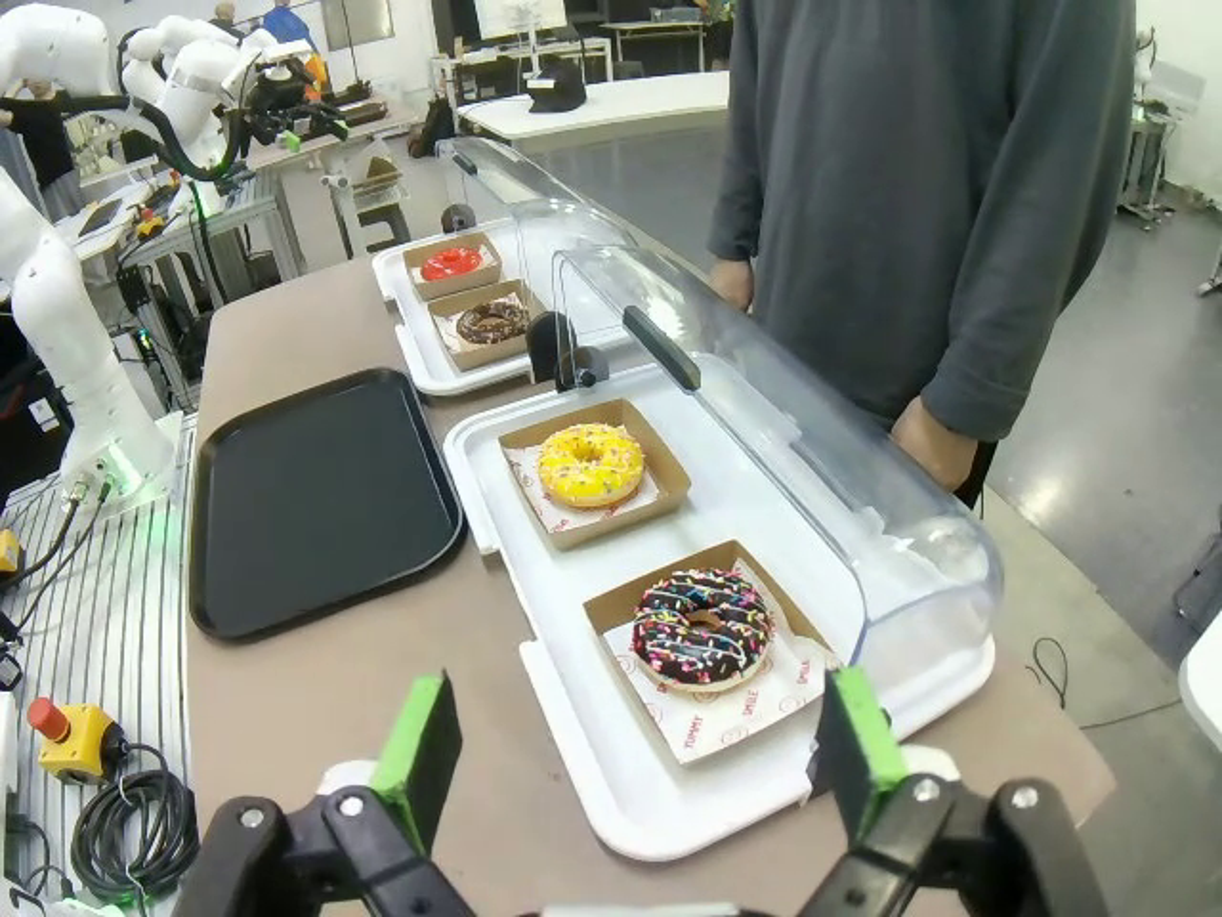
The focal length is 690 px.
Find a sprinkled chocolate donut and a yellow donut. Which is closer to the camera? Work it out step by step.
Sprinkled chocolate donut: pixel (701, 631), depth ≈ 44.4 cm
Yellow donut: pixel (592, 467), depth ≈ 58.1 cm
Comparison: 44.4 < 58.1
Closer: sprinkled chocolate donut
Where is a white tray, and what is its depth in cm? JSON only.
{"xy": [655, 807], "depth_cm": 38.3}
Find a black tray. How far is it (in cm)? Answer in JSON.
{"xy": [329, 505], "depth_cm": 62.5}
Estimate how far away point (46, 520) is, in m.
0.851
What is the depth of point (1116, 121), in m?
0.384
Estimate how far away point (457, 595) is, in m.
0.536
